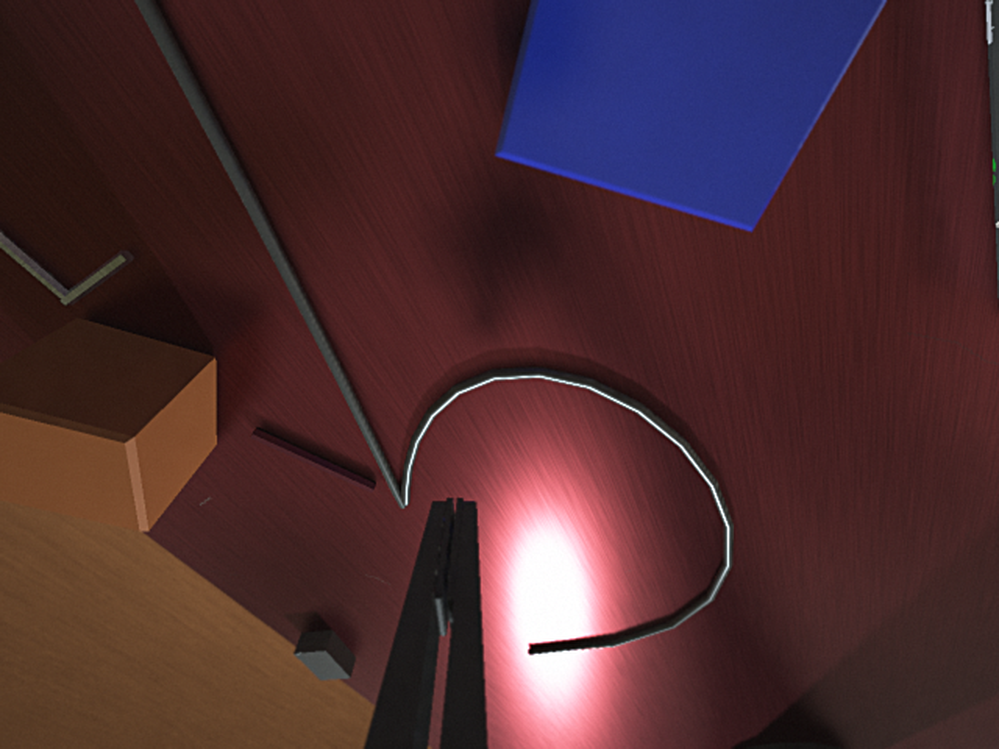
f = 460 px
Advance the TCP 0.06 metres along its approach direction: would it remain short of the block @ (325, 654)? no
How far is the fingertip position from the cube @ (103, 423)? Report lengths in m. 0.085 metres
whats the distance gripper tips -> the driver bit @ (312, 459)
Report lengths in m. 0.074 metres
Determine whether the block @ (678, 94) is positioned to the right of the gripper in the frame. yes
